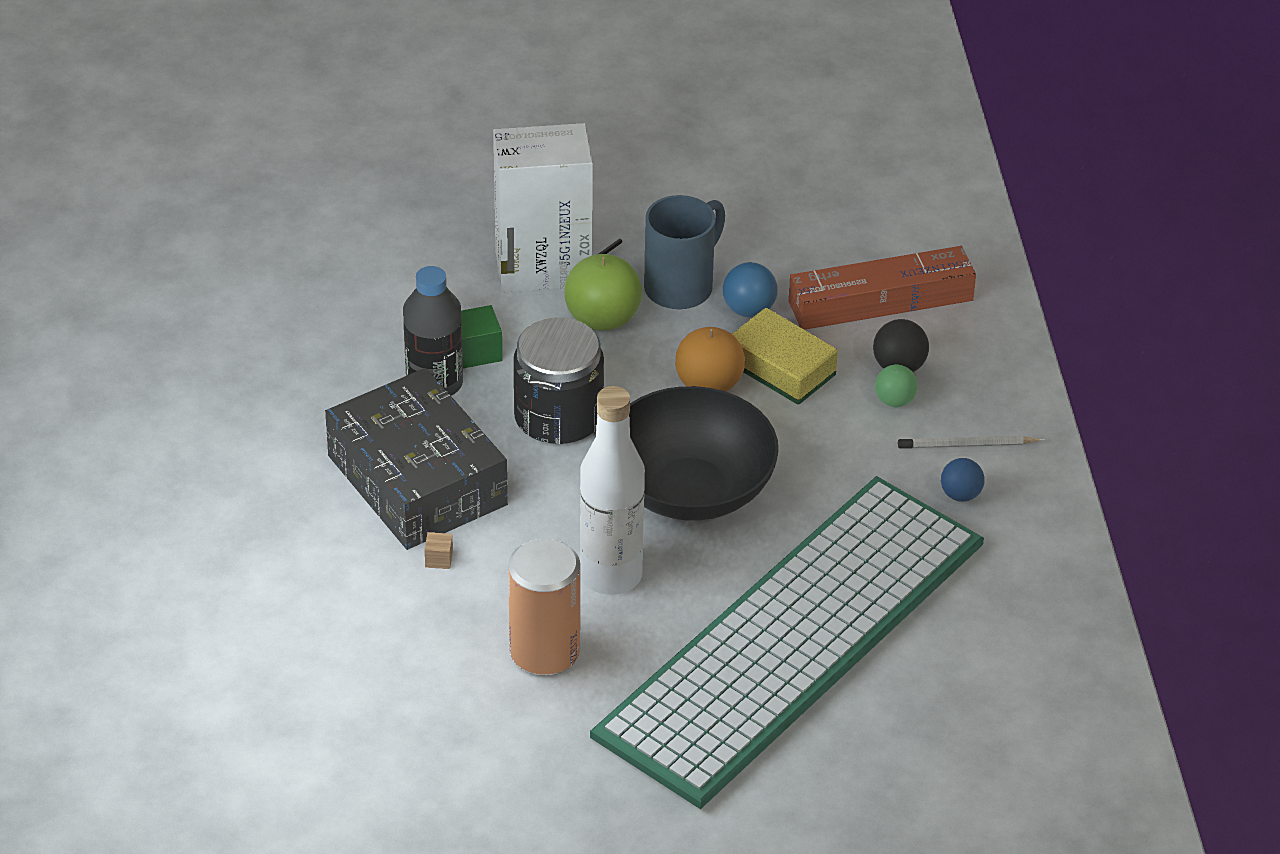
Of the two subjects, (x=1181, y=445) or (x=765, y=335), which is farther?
(x=1181, y=445)

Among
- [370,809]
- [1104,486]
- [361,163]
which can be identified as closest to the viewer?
[370,809]

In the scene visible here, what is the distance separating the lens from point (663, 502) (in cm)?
332.2

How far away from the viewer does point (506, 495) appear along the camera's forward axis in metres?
3.38

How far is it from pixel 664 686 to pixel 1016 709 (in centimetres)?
32.6

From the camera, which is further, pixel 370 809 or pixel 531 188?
pixel 531 188

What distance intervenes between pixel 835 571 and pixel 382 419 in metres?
0.47

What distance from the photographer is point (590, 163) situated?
11.507 feet

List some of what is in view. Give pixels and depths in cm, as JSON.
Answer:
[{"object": "box", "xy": [541, 204], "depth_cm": 353.7}, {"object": "pencil", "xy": [966, 441], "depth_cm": 345.4}]

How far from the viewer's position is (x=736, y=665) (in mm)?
3223

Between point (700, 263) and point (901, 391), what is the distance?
257 mm

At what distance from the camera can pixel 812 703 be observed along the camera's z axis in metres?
3.21

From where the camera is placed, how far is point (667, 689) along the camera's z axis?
320.1cm

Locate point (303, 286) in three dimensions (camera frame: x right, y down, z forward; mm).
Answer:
(-350, -146, 3617)

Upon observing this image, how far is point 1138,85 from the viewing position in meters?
4.97

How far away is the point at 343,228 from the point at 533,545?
0.63 meters

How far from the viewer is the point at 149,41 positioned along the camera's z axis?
3.91 meters

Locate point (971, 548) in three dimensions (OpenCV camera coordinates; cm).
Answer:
(31.9, 11.7, 334.2)
